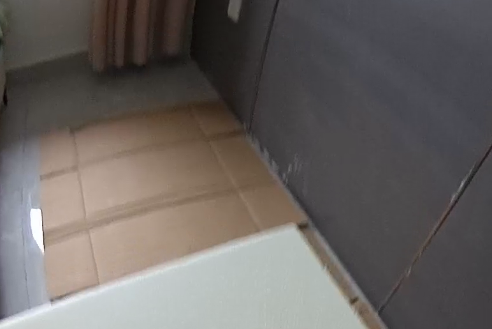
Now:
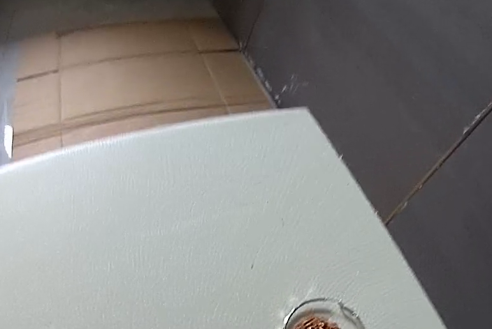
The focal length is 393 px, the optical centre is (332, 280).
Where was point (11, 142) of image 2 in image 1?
[42, 239]
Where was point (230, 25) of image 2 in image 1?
[232, 106]
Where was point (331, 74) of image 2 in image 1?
[328, 153]
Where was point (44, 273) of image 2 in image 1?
out of view
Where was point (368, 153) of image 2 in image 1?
[371, 225]
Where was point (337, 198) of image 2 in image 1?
[324, 307]
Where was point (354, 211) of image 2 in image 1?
[339, 315]
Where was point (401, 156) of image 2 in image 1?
[400, 227]
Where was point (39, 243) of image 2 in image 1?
out of view
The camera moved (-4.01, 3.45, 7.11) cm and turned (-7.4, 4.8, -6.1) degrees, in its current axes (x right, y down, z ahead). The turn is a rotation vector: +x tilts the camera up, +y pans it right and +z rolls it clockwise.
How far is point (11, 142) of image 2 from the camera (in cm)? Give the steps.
Same point in image 1: (42, 239)
Lens distortion: too large to triangulate
Depth by eye ≈ 61.8 cm
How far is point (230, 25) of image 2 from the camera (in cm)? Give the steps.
Same point in image 1: (232, 106)
Lens distortion: too large to triangulate
Depth by eye ≈ 105.5 cm
